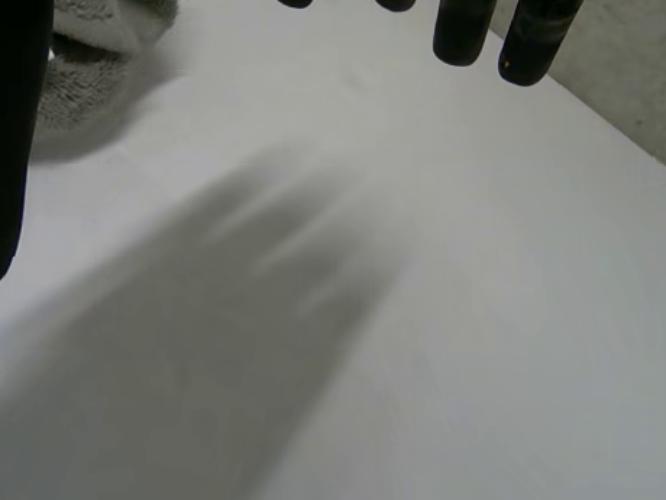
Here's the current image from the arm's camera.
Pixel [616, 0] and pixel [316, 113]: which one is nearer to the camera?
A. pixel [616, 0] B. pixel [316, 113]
B
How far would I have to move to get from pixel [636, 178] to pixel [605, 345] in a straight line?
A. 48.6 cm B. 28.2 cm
B
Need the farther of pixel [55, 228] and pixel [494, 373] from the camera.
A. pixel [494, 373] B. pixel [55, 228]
A
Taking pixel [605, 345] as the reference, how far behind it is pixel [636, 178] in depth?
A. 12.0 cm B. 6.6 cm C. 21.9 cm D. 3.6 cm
C
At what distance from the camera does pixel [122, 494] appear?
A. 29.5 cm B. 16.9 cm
B
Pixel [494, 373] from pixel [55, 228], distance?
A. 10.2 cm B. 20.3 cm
B
